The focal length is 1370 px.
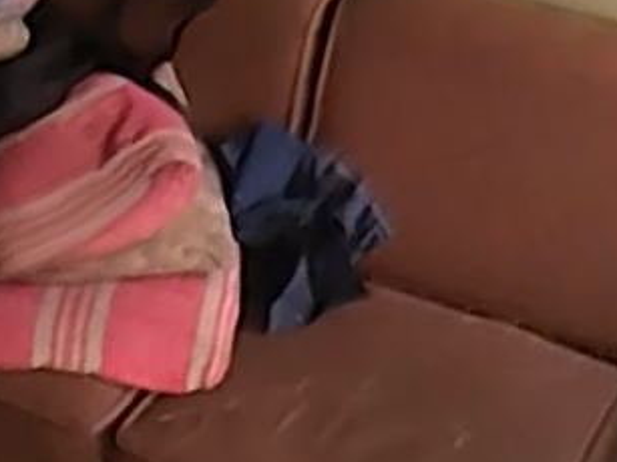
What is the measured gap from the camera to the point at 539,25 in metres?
1.93

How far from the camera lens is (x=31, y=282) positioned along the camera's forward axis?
1.82 m

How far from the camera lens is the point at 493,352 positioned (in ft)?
5.48

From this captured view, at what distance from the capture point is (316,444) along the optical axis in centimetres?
163.4

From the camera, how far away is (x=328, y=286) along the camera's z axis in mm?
1857

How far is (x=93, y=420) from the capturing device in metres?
1.73

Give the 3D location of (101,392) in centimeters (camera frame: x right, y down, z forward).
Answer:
(-26.5, 20.7, 174.5)

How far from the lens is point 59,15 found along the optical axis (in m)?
2.09

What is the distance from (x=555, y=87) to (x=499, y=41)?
4.06 inches

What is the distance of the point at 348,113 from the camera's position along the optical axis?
201.7 cm

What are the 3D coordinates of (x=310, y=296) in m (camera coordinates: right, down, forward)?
(0.003, 0.088, 1.849)

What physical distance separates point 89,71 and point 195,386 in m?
0.54

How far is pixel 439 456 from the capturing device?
5.227ft

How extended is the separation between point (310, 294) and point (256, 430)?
0.25 metres

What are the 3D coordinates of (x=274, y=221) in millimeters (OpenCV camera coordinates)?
(-48, -12, 1924)

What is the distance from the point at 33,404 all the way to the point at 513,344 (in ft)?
2.01
